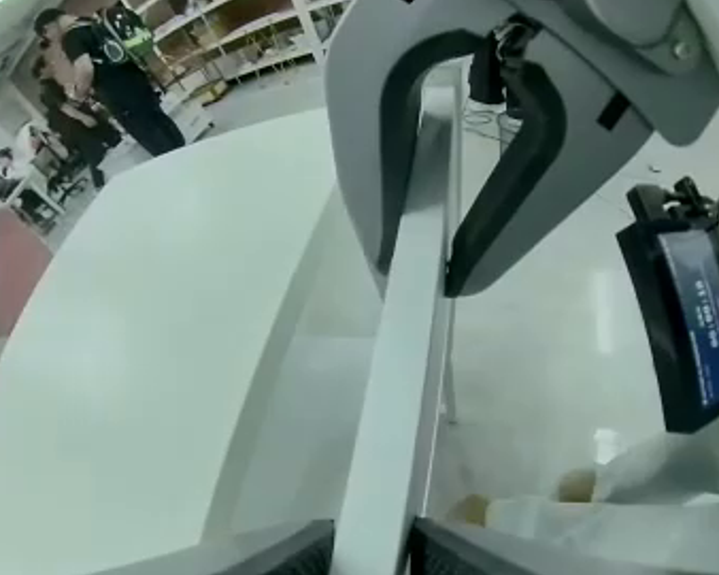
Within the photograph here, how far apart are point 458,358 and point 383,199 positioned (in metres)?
0.927

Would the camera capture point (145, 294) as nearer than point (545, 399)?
Yes

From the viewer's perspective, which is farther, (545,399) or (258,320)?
(545,399)

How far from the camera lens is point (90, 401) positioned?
0.261 m

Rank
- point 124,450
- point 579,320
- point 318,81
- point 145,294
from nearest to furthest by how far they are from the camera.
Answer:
point 124,450 < point 145,294 < point 579,320 < point 318,81

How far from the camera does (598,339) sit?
0.863m

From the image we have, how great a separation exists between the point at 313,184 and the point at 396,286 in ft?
0.810

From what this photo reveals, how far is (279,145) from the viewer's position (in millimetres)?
411

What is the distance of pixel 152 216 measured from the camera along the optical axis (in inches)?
17.04

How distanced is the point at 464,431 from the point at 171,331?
32.08 inches

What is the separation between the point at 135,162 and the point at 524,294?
9.634 ft

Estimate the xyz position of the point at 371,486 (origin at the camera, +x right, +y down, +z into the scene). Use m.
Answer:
(0.003, 0.059, 0.083)

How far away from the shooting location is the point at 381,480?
84mm

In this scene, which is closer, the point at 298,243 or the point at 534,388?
the point at 298,243

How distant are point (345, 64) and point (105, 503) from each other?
1.086 feet

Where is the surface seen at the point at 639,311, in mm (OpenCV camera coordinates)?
(931, 37, 870)

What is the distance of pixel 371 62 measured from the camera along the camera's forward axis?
9.0cm

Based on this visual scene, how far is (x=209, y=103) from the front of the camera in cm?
357.4

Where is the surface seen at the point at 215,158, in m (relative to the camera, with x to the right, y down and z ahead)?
(-0.211, -0.198, 0.461)

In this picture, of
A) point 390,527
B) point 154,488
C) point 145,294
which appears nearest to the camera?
point 390,527

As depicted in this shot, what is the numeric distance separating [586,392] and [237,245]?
97.1 cm

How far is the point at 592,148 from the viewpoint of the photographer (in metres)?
0.088

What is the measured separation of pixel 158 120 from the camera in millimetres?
2310
